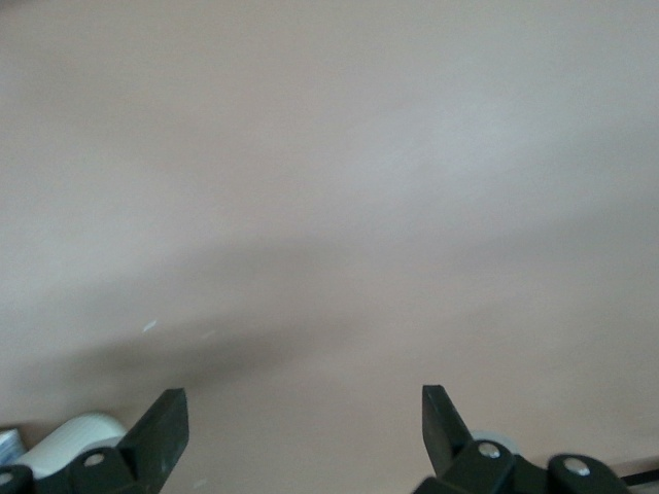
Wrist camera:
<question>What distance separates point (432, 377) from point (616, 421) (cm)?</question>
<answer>I'd say 21.0 centimetres.</answer>
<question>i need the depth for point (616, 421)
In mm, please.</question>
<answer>The camera is 433 millimetres from point (616, 421).</answer>
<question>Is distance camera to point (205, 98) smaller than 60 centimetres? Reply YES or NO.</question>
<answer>YES</answer>
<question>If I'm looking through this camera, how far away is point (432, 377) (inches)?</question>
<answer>It's 16.9 inches away.</answer>
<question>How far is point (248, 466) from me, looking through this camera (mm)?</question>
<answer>That's 442 millimetres.</answer>
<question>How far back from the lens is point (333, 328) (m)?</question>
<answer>Close to 0.423 metres.</answer>
